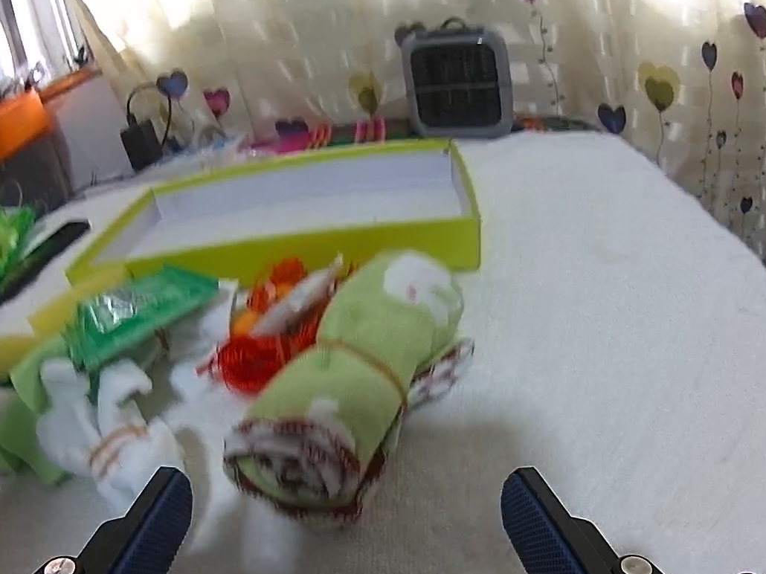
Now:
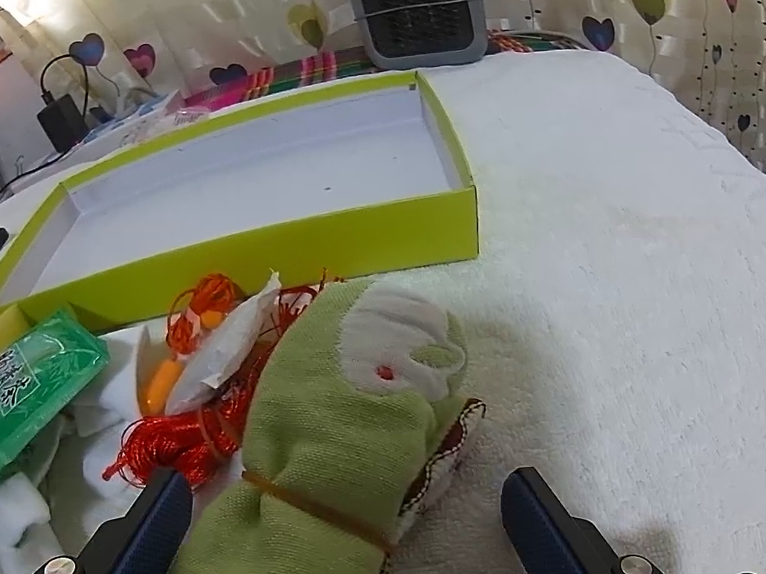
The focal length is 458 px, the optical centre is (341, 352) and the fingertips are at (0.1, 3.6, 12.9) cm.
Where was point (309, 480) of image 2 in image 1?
[364, 338]
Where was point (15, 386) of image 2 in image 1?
[131, 304]
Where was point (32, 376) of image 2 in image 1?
[147, 298]
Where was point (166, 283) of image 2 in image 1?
[248, 264]
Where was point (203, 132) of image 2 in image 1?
[271, 169]
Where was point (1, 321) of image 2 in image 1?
[103, 275]
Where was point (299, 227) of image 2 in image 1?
[351, 232]
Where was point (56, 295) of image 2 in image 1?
[152, 263]
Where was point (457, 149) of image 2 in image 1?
[472, 195]
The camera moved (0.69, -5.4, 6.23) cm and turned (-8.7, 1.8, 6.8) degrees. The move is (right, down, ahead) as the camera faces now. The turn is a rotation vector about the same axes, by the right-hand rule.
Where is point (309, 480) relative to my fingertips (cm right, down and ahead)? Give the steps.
Match in image 1: (364, 338)
Lens distortion: small
With the camera's turn undone = (364, 338) rotated by (8.7, -1.8, -6.8) degrees = (344, 266)
Disparity in y = 266 − 480 = -214 px
Pixels from centre = 266 − 352 = -86 px
Depth = (focal length × move down − pixels from centre × move ahead) ÷ disparity = (458 × (-5.4) − (-86) × 6.23) ÷ (-214) = (-2473.2 − (-535.78)) ÷ (-214) = -1937.42 ÷ (-214) = 9.1 cm
Right of the camera = (x − centre x) × depth ÷ focal length = (309 − 341) × 9.1 ÷ 458 = -0.6 cm
Down from the camera = (y − centre y) × depth ÷ focal length = (480 − 352) × 9.1 ÷ 458 = 2.5 cm
From the fingertips = (right, down, depth) − fingertips = (-0.6, 2.5, 9.1) − (0.1, 3.6, 12.9) = (-0.7, -1.1, -3.8) cm
Would closing now pinch that exact spot? no
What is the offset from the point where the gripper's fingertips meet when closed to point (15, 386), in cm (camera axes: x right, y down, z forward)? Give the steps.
Match in image 1: (131, 304)
Lens distortion: too large to triangulate
Depth ≈ 13.5 cm
Right of the camera ≈ -11.8 cm
Down from the camera ≈ 1.2 cm
From the fingertips = (right, down, depth) − fingertips = (-11.8, 1.2, 13.5) − (0.1, 3.6, 12.9) = (-11.9, -2.4, 0.6) cm
Would closing now pinch that exact spot? no
